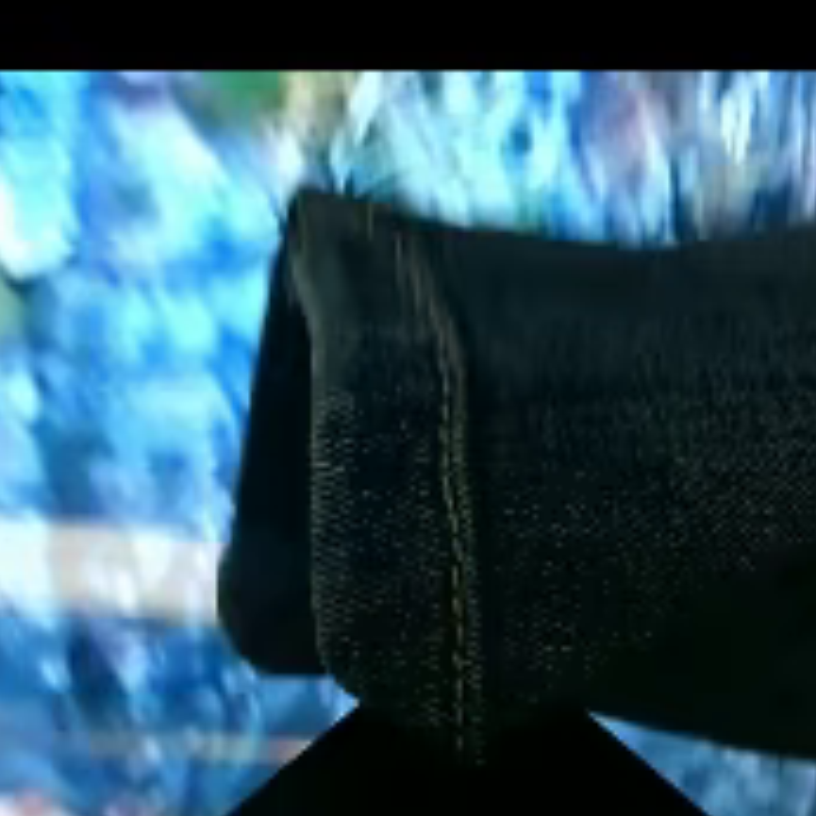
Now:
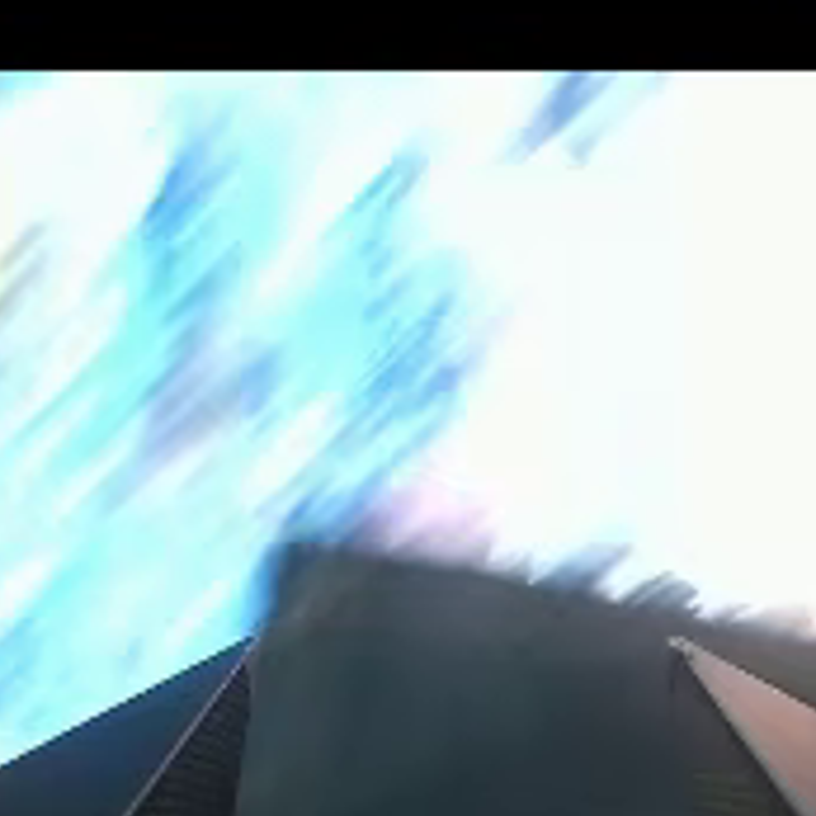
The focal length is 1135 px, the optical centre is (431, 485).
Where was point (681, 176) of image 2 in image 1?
out of view
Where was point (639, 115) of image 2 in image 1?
out of view
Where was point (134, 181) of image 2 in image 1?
out of view
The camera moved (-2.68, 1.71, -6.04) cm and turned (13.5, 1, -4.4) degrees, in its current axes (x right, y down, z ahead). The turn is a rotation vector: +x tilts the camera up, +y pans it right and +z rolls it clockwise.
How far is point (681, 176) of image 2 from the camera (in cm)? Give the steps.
Same point in image 1: out of view, so can't triangulate
Depth by eye ≈ 33.0 cm
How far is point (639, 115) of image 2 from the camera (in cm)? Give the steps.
Same point in image 1: out of view, so can't triangulate
Depth by eye ≈ 32.8 cm
